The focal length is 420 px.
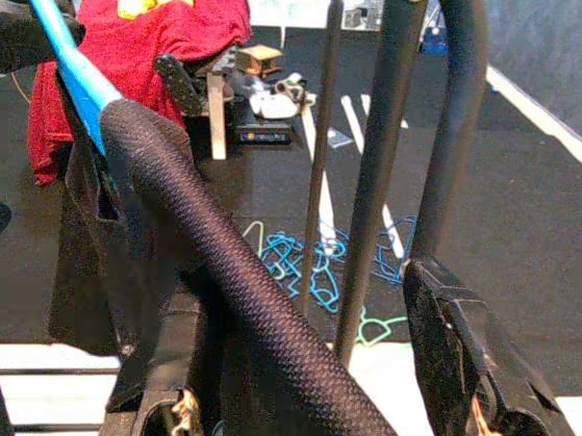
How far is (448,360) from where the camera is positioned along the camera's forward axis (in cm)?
7.4

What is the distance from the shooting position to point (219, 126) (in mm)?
1336

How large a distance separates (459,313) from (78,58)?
0.178 metres

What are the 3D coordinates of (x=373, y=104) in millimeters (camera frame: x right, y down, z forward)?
(43, -59, 221)

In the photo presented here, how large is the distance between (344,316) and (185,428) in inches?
11.21

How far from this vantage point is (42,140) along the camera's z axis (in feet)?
4.000

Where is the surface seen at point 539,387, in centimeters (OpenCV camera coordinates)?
(3.8, 2.6, 6.5)

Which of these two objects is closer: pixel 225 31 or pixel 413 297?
pixel 413 297

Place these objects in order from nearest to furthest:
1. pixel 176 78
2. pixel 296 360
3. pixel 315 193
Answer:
pixel 296 360, pixel 315 193, pixel 176 78

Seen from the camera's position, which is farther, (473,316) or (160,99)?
(160,99)

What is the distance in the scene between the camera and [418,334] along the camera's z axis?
0.085 m

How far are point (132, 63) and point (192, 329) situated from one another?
117.1 centimetres

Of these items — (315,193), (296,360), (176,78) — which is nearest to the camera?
(296,360)

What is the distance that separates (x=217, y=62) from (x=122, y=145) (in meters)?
1.119

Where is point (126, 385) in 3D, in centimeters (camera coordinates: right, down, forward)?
(-2.5, 2.6, 6.4)

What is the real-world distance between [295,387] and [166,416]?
20 millimetres

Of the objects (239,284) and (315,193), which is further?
(315,193)

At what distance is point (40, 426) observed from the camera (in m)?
0.750

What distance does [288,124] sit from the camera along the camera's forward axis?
1488mm

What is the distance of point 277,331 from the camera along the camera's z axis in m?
0.070

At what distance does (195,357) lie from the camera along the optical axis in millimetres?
66

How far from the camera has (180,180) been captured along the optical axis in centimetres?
8.2
